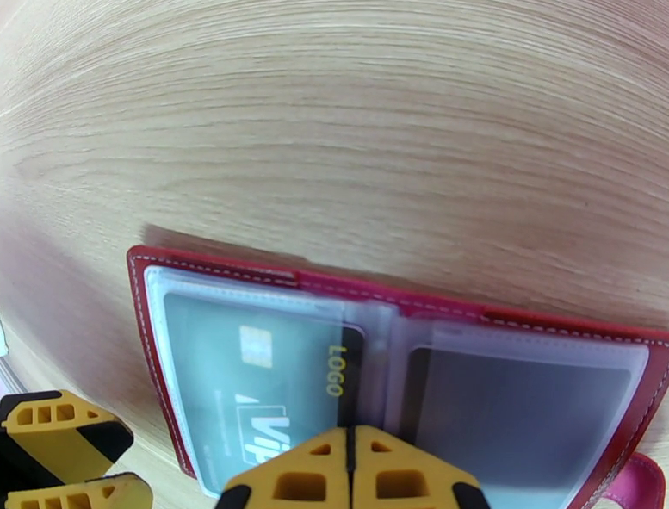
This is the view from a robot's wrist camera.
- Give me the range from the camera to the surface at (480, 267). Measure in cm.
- roughly 7.2 cm
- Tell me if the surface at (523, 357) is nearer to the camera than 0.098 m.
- yes
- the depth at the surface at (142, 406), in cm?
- roughly 13.6 cm
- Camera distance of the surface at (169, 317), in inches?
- roughly 3.7 in
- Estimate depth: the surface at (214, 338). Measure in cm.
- roughly 9.0 cm
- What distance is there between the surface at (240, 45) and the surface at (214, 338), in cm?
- roughly 7.6 cm
